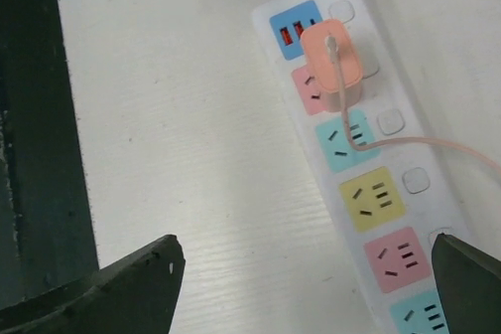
Which half of the photo would a careless crop have to discard to lose the white power strip @ (x=389, y=197), left or right?
(A) right
(B) left
Answer:
A
If I poke the socket @ (x=394, y=251) on its right side, will it slide toward the centre of the photo?
(A) no
(B) yes
Answer:
B
Suppose a half-photo thumbnail must exclude the white power strip @ (x=389, y=197). Which half, left or right, should it show?
(A) right
(B) left
Answer:
B
